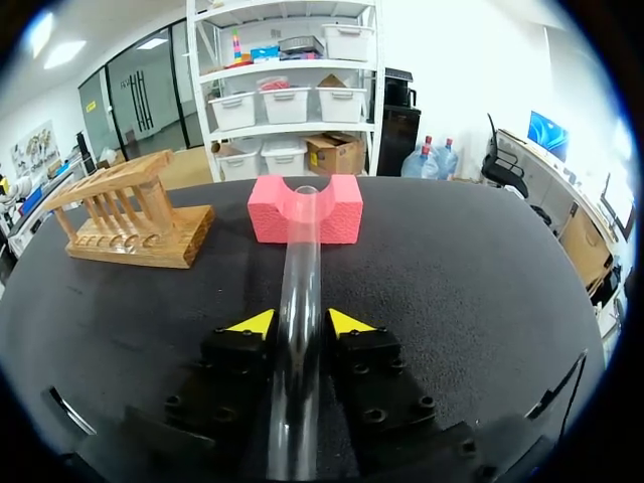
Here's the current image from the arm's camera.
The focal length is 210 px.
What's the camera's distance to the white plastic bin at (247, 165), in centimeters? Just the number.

137.5

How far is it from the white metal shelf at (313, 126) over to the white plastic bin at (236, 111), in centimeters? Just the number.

49.0

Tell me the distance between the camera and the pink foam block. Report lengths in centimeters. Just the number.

14.3

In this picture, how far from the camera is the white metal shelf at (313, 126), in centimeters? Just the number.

119.1

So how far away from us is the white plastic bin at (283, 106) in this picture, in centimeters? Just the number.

109.3

